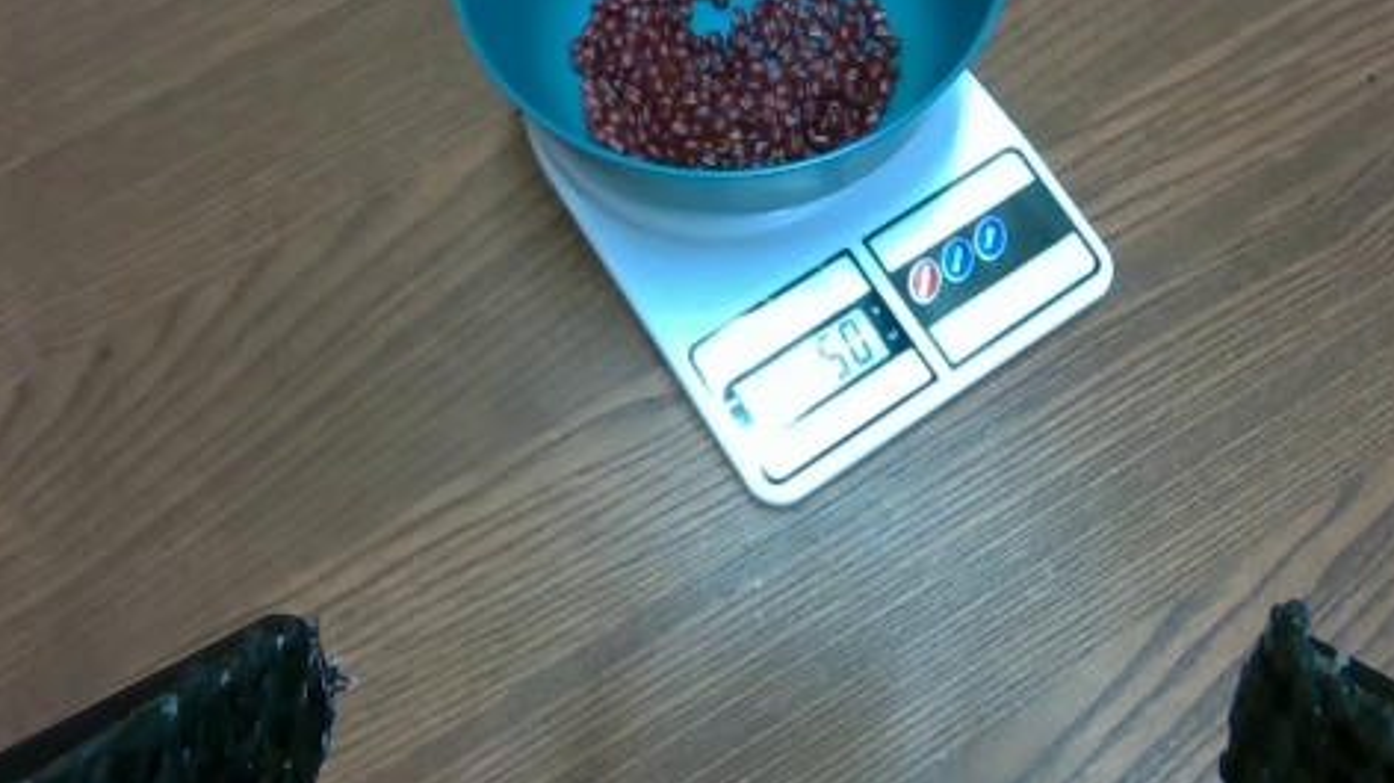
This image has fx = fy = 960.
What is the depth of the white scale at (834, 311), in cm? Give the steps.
Real size ≈ 14.9 cm
Edge pixels: (646, 323), (988, 95)
Size in pixels = √((988 − 646)² + (323 − 95)²) = 411 px
Distance = focal length × real size ÷ size in pixels = 960 × 14.9 ÷ 411 = 34.8 cm
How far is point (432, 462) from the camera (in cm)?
33.7
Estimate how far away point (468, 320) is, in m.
0.353
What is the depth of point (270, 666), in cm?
8.6
